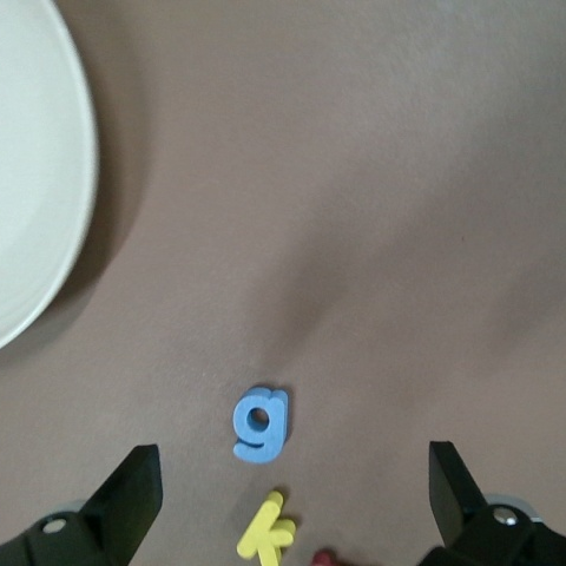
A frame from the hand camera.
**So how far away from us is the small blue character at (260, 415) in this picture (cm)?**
21 centimeters or so.

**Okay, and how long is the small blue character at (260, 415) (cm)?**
Probably 3 centimeters.

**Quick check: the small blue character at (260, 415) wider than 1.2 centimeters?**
Yes.

